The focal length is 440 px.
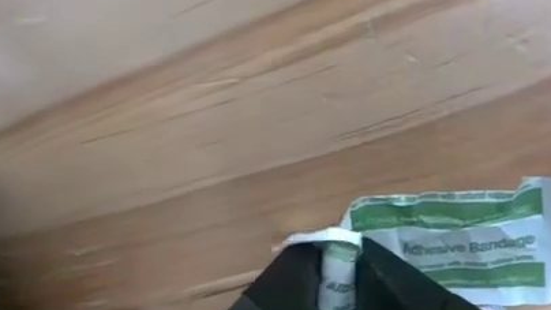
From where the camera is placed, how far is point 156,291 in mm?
104

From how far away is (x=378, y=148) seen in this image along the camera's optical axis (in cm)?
8.7

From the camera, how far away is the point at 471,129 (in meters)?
0.08

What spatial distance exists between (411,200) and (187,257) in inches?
2.00

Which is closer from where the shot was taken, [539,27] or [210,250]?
[539,27]

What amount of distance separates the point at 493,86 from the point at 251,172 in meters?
0.05

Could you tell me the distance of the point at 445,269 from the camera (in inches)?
3.76

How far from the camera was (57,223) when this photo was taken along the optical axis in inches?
3.87

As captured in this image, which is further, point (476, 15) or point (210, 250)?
point (210, 250)

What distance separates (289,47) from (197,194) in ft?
0.12

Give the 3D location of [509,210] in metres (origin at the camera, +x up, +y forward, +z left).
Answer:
(-0.012, 0.089, -0.049)

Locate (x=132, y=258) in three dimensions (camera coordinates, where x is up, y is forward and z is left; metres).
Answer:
(-0.024, 0.100, 0.032)

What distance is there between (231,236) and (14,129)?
4.9 cm

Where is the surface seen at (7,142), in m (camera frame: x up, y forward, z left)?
(0.002, 0.092, 0.054)

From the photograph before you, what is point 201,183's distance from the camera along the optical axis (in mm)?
92

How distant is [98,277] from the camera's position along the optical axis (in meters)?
0.10

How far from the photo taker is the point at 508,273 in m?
0.10

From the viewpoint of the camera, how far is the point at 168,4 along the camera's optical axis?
3.15 inches

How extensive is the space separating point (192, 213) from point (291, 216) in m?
0.02
